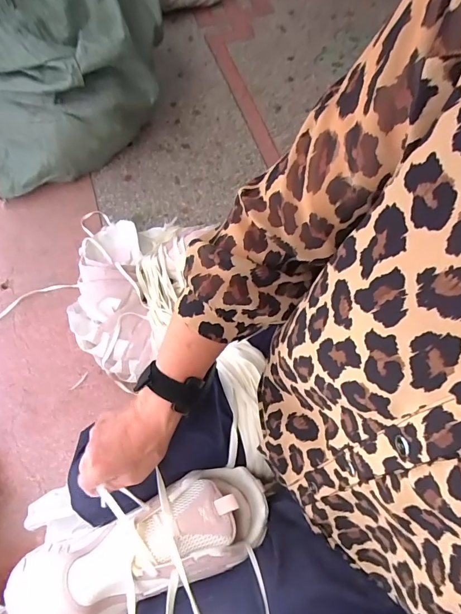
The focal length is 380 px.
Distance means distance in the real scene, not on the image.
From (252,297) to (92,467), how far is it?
0.705ft

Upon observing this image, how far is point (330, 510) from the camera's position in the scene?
321 mm

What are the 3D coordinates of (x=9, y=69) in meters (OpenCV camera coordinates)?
(-0.530, -0.556, 0.920)

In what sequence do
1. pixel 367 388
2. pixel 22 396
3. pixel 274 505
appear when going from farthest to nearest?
pixel 22 396, pixel 274 505, pixel 367 388

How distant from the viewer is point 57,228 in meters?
1.087

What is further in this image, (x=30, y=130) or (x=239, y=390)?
(x=30, y=130)

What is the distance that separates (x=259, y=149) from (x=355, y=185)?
3.691 ft

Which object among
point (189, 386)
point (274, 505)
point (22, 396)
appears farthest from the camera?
point (22, 396)

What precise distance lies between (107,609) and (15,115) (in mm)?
1084

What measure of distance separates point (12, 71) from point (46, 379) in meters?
0.734

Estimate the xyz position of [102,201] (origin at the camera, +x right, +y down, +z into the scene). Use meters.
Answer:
(-0.389, -0.306, 1.139)

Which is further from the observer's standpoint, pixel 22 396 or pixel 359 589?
pixel 22 396

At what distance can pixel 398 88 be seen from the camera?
202 mm

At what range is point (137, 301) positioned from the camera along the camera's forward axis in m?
0.854

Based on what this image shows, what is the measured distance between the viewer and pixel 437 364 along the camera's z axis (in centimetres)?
18.2

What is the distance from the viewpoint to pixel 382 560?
30.3 centimetres

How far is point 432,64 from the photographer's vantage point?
18.2 centimetres

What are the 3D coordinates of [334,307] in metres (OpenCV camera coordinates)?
(0.064, 0.003, 0.244)

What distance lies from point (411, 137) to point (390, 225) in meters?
0.043

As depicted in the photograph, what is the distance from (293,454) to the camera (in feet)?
1.126

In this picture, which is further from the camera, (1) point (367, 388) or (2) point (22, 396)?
(2) point (22, 396)

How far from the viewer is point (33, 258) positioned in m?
1.037

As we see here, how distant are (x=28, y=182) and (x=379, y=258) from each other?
3.702 ft
